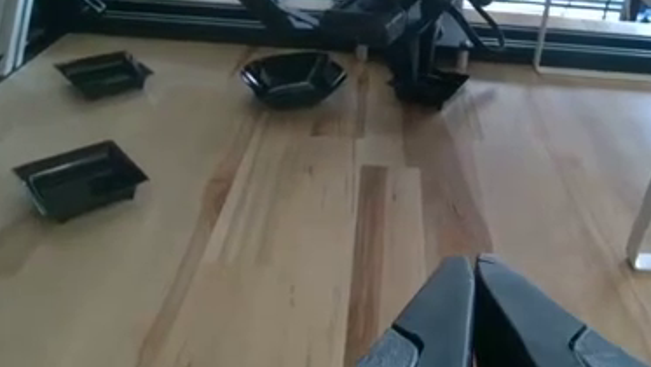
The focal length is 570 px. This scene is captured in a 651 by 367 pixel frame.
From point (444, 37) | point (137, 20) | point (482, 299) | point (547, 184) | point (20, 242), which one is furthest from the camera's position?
point (137, 20)

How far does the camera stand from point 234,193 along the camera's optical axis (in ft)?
1.32

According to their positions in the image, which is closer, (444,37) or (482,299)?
(482,299)

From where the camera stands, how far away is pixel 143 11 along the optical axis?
0.65 m

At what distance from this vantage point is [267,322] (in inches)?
11.98

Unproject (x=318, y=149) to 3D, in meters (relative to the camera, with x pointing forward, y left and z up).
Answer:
(0.447, 0.004, 0.026)

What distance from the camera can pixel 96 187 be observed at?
1.279 ft

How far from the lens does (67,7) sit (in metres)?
0.61

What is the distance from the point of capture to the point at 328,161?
433mm

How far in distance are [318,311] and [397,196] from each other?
0.12 metres

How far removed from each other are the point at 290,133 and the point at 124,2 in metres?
0.32

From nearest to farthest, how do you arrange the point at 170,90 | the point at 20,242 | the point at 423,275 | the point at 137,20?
1. the point at 423,275
2. the point at 20,242
3. the point at 170,90
4. the point at 137,20

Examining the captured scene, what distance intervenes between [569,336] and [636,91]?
574 mm

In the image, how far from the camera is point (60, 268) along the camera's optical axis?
0.34 metres

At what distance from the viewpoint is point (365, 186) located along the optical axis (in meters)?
0.41

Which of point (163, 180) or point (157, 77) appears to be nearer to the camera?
point (163, 180)

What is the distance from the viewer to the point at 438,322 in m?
0.07

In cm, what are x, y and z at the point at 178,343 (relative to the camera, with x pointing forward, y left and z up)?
(29.6, 7.1, -7.9)

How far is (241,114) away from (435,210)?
7.79 inches

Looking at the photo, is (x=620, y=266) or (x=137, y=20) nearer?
(x=620, y=266)

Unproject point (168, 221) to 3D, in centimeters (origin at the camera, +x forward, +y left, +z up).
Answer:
(37.6, 9.6, -2.4)

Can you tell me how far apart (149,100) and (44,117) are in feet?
0.26

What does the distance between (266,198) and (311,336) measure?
0.12 meters
